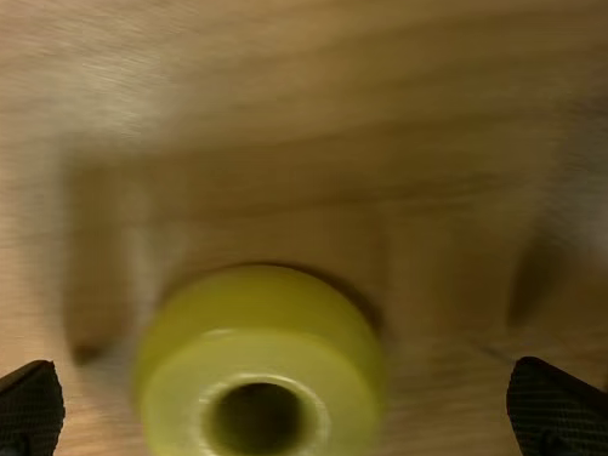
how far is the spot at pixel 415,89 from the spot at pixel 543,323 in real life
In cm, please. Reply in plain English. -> Looks like 6 centimetres.
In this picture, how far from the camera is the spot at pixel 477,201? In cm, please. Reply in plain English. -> Around 9 centimetres.
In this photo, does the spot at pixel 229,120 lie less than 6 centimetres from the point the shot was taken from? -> no
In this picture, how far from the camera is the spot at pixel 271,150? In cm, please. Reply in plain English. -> Roughly 8 centimetres.
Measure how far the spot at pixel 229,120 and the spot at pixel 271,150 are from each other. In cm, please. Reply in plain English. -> I get 1 centimetre.
